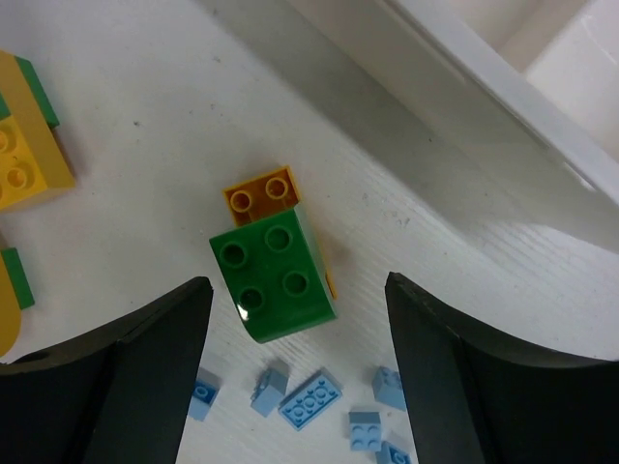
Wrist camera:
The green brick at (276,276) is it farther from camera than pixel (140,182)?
No.
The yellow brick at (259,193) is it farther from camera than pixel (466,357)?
Yes.
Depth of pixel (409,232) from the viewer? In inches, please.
Around 7 in.
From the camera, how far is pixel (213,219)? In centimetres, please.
Around 19 cm.
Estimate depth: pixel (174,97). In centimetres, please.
Around 18 cm.
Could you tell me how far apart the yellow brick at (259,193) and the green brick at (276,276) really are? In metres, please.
Around 0.05 m.
